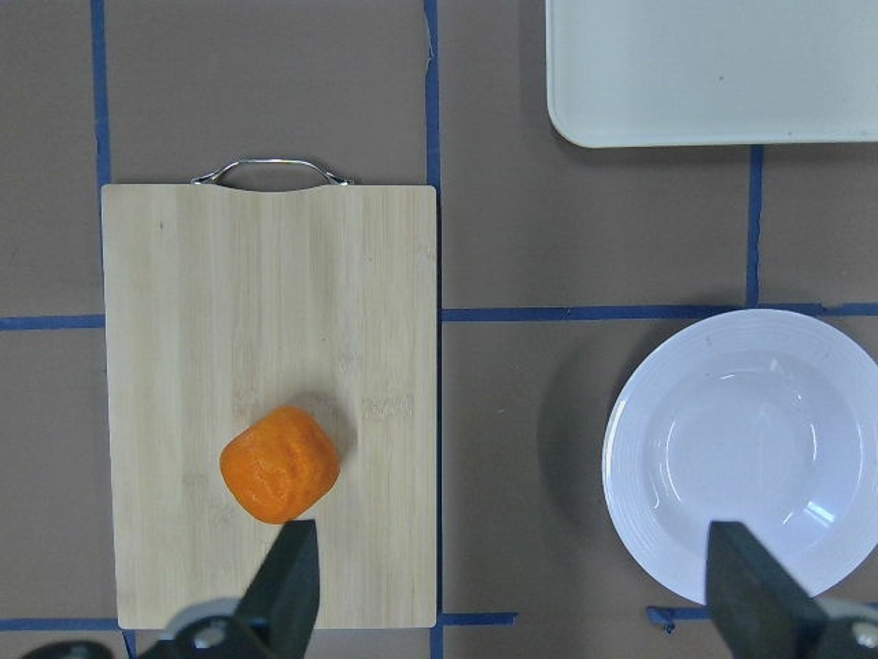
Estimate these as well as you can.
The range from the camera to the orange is 424 mm.
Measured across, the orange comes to 73 mm.
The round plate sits 486 mm from the camera.
